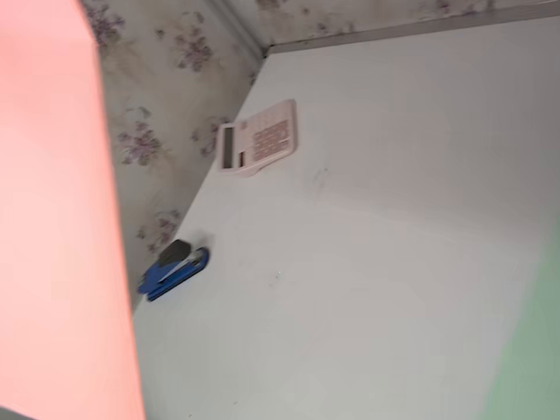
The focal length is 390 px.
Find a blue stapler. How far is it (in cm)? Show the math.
Position in the image: (177, 264)
Endpoints: (138, 286), (200, 247)
Apparent size = √((200 − 138)² + (286 − 247)²) = 73 px
True size ≈ 13.1 cm
Distance = focal length × true size / apparent size = 390 × 13.1 / 73 = 70.0 cm
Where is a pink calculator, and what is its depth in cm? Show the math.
Position in the image: (258, 140)
Endpoints: (216, 157), (295, 127)
Apparent size = √((295 − 216)² + (157 − 127)²) = 85 px
True size ≈ 15.0 cm
Distance = focal length × true size / apparent size = 390 × 15.0 / 85 = 68.8 cm
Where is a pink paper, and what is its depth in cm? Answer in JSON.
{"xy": [9, 137], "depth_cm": 15.8}
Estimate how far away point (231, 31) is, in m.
0.858
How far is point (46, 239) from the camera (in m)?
0.168
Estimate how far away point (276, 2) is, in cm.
75.7
